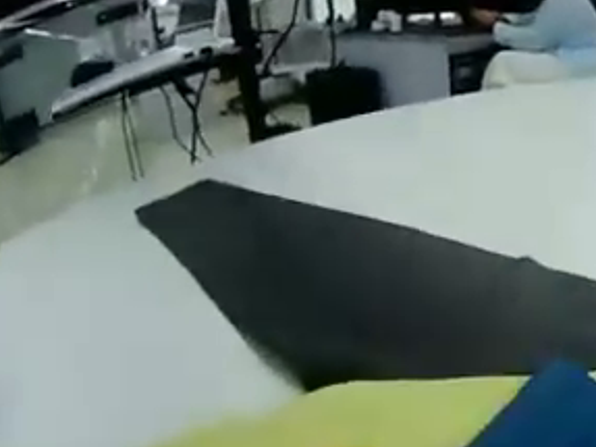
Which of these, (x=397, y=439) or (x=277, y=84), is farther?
(x=277, y=84)

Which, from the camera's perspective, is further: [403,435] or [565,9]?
[565,9]

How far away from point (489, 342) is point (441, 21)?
2717mm

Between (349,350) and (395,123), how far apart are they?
1.254 feet

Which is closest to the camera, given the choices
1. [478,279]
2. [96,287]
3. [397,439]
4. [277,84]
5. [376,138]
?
[397,439]

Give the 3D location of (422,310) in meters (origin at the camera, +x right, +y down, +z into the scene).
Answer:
(0.061, 0.043, 0.207)

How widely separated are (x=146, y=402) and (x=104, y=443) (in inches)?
1.21

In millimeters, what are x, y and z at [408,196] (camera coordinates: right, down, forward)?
(84, -21, 330)

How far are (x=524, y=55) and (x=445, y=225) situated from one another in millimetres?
1780

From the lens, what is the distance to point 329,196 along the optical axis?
0.36 m

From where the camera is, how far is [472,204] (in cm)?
30.1

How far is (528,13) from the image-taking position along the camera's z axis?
191.6cm

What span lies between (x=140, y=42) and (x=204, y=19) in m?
6.36

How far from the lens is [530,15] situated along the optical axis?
1.74 metres

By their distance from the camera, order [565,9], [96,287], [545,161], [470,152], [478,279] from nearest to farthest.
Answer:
[478,279]
[96,287]
[545,161]
[470,152]
[565,9]

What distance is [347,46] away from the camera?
8.628 ft

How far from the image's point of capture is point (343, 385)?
0.547ft

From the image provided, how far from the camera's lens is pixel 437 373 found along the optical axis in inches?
6.61

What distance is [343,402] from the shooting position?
162mm

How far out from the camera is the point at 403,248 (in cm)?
26.2

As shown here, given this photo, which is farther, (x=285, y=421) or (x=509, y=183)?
(x=509, y=183)

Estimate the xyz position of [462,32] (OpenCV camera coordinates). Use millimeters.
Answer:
(774, -987, 1967)

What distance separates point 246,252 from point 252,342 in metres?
0.09
